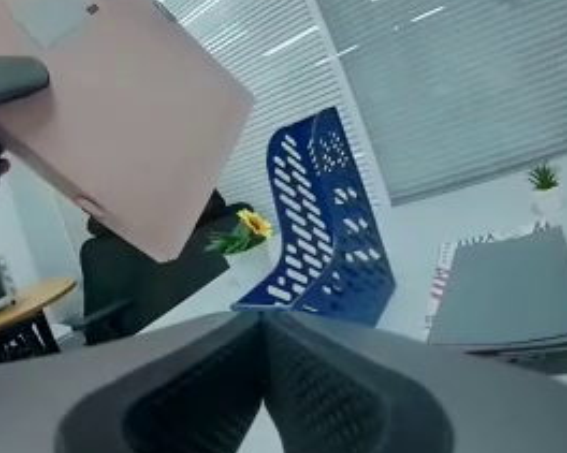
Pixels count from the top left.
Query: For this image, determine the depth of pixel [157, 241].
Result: Somewhere near 28 cm.
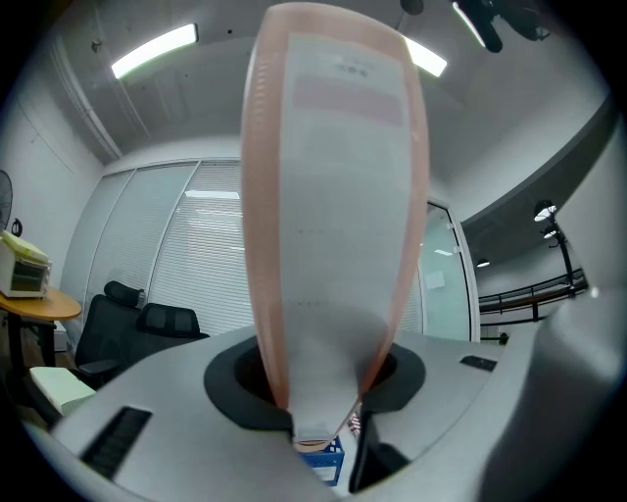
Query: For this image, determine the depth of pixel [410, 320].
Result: Somewhere near 100 cm.
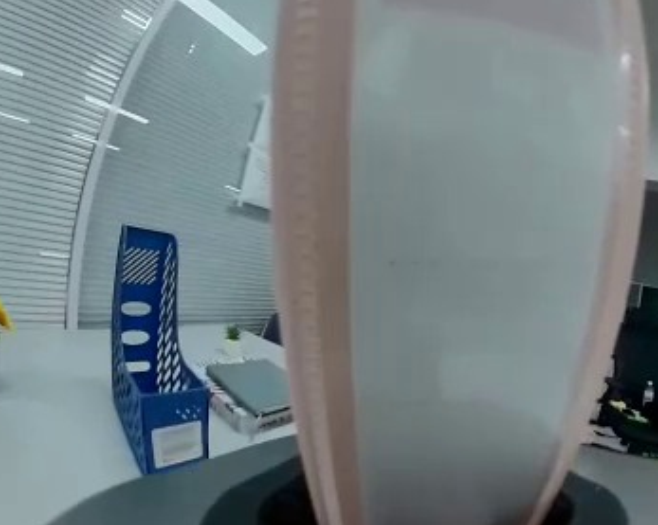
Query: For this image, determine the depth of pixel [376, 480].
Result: Somewhere near 4 cm.
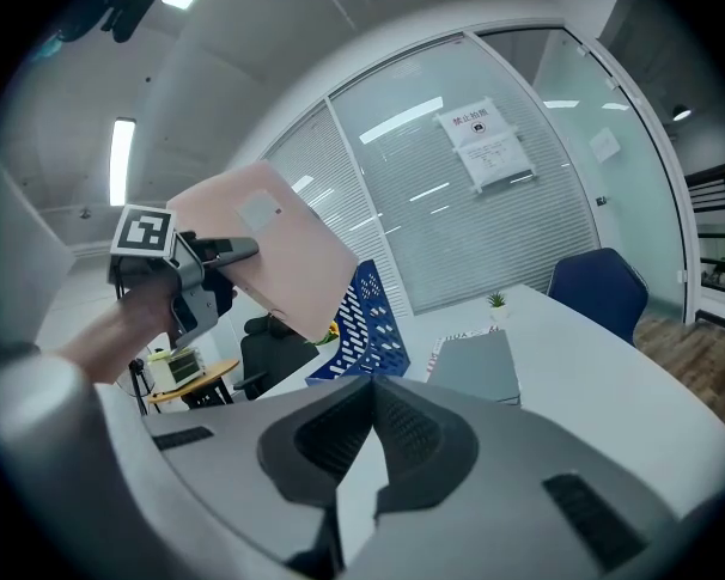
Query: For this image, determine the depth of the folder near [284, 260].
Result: Somewhere near 30 cm.
